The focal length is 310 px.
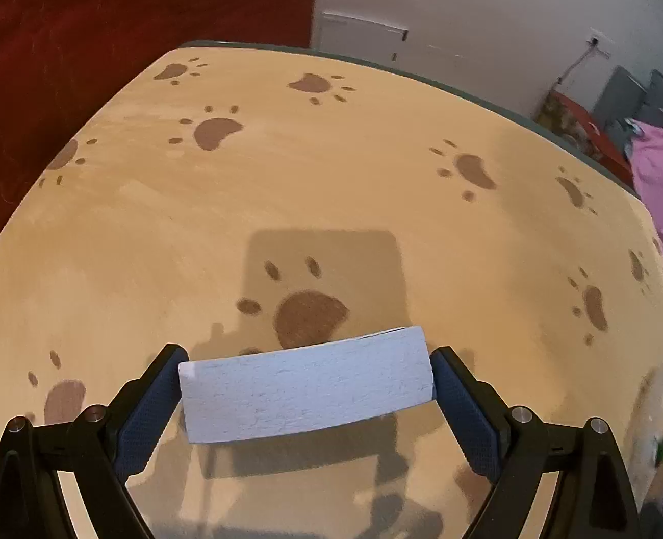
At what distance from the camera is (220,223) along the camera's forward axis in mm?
188

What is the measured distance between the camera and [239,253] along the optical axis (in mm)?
181

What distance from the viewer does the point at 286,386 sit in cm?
10.1

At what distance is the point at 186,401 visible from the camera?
9.4 cm

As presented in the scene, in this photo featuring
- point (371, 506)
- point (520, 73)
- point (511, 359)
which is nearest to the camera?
point (371, 506)

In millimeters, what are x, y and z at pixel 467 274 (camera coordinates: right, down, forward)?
(91, 4, 196)

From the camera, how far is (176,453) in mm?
124

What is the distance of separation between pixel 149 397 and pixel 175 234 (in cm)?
12.8

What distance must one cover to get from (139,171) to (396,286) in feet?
0.670

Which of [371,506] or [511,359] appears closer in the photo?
[371,506]

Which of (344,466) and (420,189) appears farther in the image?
(420,189)

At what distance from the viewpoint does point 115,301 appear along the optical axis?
0.154 m

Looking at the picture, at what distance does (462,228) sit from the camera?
213 mm

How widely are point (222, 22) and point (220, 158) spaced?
46.3 cm

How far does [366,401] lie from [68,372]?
16.8 centimetres

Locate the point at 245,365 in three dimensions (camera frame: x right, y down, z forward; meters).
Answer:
(-0.029, 0.033, 0.102)

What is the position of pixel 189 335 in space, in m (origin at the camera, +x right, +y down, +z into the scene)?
(-0.075, 0.036, 0.154)

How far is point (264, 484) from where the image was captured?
0.125 m

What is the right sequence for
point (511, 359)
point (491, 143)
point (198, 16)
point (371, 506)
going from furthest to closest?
point (198, 16), point (491, 143), point (511, 359), point (371, 506)

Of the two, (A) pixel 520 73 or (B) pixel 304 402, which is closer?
(B) pixel 304 402

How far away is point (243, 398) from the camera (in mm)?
98

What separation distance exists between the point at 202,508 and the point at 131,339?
100 mm

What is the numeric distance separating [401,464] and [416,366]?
0.071 metres
